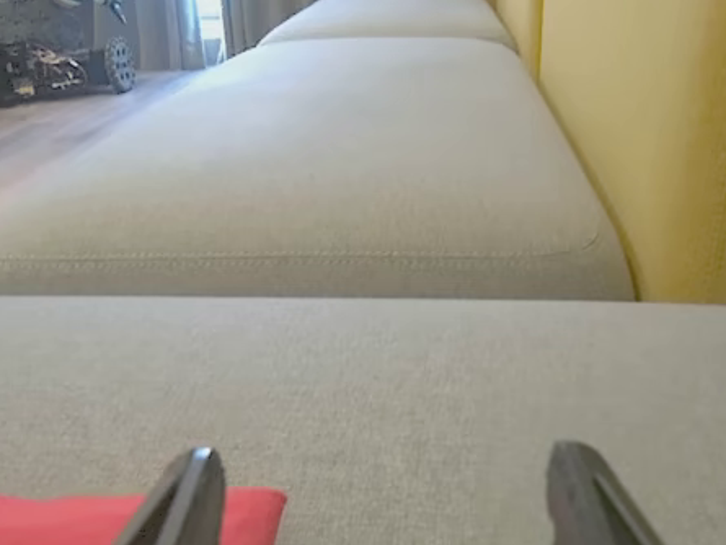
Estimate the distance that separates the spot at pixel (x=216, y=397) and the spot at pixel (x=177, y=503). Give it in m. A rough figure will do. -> 0.23 meters
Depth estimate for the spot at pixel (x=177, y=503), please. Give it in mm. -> 94 millimeters
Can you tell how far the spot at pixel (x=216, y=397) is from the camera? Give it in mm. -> 320 millimeters
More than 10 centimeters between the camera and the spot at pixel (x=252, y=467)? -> Yes
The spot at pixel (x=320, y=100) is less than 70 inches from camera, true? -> Yes
